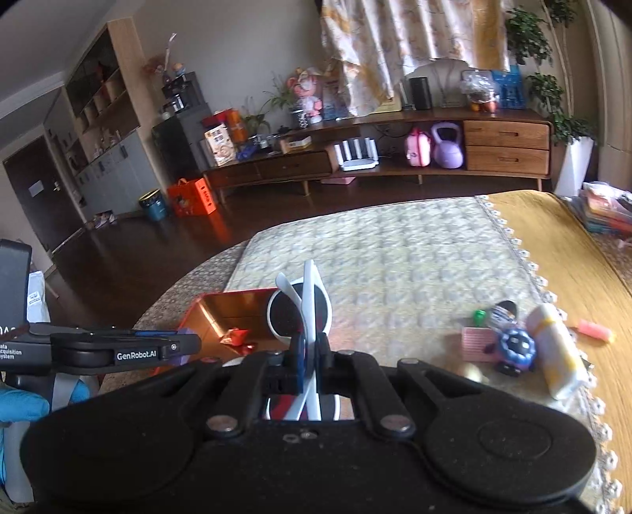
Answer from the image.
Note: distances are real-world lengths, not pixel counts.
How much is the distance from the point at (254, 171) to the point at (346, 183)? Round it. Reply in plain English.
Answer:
Roughly 0.7 m.
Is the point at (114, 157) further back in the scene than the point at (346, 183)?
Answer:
yes
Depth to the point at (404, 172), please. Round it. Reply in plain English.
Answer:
Maybe 1.6 m.
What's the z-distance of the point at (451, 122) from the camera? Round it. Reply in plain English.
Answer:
It's about 1.3 m away.
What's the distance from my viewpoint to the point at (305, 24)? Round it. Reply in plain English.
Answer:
Estimated at 1.5 m.
